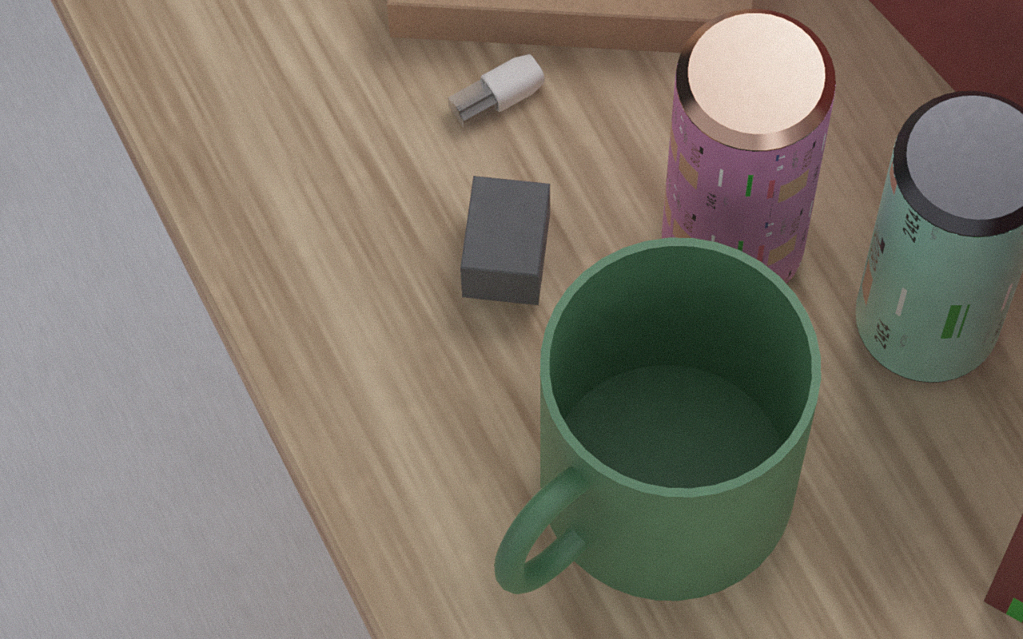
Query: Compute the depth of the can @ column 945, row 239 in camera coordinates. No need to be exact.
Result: Roughly 38 inches.
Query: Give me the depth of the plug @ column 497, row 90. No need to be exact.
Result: Roughly 43 inches.
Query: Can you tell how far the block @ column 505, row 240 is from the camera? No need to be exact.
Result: Roughly 42 inches.
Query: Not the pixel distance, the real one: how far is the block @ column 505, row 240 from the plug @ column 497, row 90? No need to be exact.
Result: Roughly 3 inches.
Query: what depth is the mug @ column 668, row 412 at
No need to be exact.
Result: Roughly 42 inches.
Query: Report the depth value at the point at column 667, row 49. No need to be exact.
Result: Roughly 44 inches.
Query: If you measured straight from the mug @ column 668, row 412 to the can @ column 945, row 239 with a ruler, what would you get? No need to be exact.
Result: Roughly 6 inches.
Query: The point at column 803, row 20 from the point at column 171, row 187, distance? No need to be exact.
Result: Roughly 10 inches.
